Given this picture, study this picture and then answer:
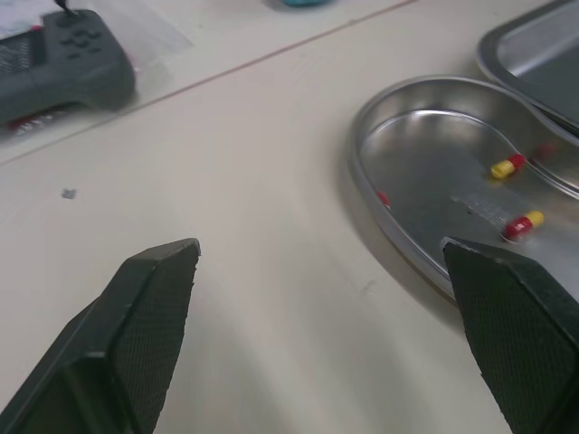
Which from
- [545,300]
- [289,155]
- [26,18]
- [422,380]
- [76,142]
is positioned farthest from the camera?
[26,18]

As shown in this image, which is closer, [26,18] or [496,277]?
[496,277]

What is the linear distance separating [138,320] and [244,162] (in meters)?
0.155

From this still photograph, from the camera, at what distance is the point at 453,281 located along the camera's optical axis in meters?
0.094

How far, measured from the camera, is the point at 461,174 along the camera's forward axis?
0.647 ft

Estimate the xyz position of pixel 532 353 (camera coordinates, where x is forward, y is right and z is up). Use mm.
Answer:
(65, 44, -25)

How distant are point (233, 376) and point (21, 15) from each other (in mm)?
354

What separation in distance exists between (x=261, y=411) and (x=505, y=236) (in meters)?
0.138

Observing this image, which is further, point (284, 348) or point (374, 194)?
point (374, 194)

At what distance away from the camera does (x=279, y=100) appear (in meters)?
0.242

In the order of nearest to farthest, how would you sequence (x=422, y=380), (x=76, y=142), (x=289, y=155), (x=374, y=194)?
(x=422, y=380) → (x=374, y=194) → (x=289, y=155) → (x=76, y=142)

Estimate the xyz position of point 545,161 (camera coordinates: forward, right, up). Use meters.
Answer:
(0.192, 0.139, 0.032)

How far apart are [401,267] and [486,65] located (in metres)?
0.146

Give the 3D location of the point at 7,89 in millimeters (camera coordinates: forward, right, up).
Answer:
(216, -175, 80)

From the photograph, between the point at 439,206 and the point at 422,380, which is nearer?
the point at 422,380

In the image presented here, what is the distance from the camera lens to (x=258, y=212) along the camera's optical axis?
18.7cm

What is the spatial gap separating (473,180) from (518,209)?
2.7 cm

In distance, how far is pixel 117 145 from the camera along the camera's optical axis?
23.1 cm

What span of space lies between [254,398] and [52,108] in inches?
9.12

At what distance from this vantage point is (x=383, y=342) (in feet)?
0.471

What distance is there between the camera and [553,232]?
0.171 m

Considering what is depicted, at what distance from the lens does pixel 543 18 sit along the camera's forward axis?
0.811 ft

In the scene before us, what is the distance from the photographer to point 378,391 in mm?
133
